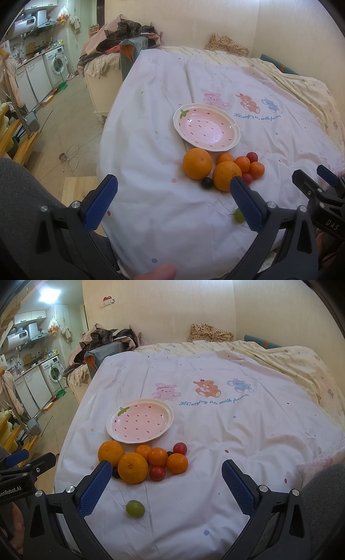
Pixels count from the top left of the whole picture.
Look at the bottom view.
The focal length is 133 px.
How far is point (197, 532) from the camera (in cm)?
15.6
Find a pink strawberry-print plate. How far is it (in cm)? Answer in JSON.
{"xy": [151, 403], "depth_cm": 43.9}
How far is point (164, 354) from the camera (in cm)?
86.8
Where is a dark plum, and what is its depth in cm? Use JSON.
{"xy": [116, 472], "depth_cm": 24.7}
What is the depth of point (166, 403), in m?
0.45
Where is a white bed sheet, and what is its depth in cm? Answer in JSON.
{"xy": [215, 431], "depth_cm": 33.4}
